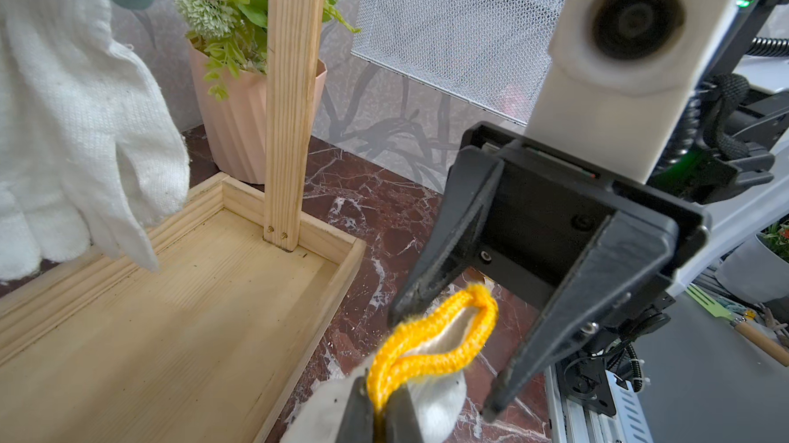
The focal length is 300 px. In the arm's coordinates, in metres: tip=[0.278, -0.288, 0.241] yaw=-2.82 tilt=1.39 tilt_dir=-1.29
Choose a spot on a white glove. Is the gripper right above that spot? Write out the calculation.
White glove: pixel (113, 139)
Going straight down, the gripper lands at: (381, 391)
Gap right in the image ≈ -0.156 m
Gap up in the image ≈ 0.116 m
Image right, in the arm's axes = (cos(yaw), sin(yaw)) = (cos(-2.82), sin(-2.82)) = (-0.949, -0.316)
Image up, in the arm's axes = (-sin(yaw), cos(yaw)) = (0.316, -0.949)
Move = gap right × image right + gap up × image up = -0.156 × (-0.949, -0.316) + 0.116 × (0.316, -0.949) = (0.185, -0.061) m
Target = tip + move = (0.278, -0.288) + (0.185, -0.061) = (0.463, -0.349) m
Distance to move = √(0.185² + (-0.061)²) = 0.195 m
Lined up (within 0.02 m)? 0.195 ≥ 0.02, so no
